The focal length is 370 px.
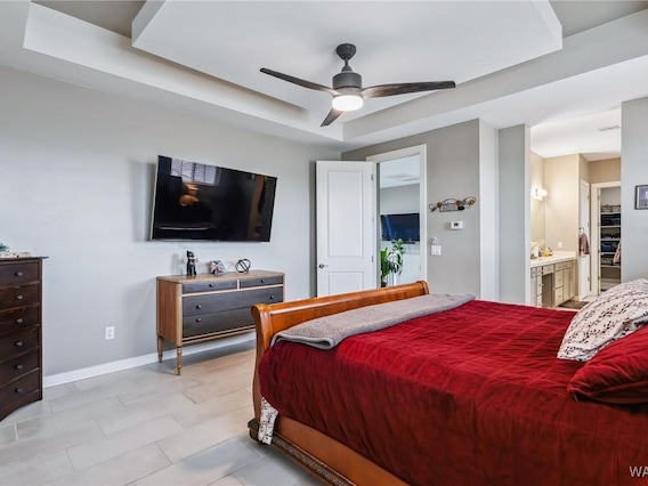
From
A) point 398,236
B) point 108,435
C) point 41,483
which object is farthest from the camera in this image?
point 398,236

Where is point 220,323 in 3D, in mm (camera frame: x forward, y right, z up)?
(3548, -991, -774)

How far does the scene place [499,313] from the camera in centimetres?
239

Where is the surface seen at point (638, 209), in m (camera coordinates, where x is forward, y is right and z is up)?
(3.36, 2.91, 0.31)

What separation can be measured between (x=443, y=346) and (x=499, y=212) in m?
3.26

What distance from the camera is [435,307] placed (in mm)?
2391

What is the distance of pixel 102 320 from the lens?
336 centimetres

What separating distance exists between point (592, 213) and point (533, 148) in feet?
7.35

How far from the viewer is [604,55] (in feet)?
9.17

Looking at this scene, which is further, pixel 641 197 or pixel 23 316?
pixel 641 197

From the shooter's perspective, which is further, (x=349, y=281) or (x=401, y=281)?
(x=401, y=281)

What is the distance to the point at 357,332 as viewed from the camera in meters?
1.77

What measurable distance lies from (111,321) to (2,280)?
106 cm

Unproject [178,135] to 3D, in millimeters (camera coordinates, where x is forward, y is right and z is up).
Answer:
(3846, -1513, 1123)

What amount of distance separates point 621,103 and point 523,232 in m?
1.51

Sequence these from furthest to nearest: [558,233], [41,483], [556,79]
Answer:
[558,233]
[556,79]
[41,483]

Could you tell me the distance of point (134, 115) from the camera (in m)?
3.55

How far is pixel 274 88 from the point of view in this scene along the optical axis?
3.45m

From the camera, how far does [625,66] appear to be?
9.15ft

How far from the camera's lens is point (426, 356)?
147cm

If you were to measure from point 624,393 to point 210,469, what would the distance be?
6.15ft

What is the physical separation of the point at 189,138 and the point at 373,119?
7.04ft
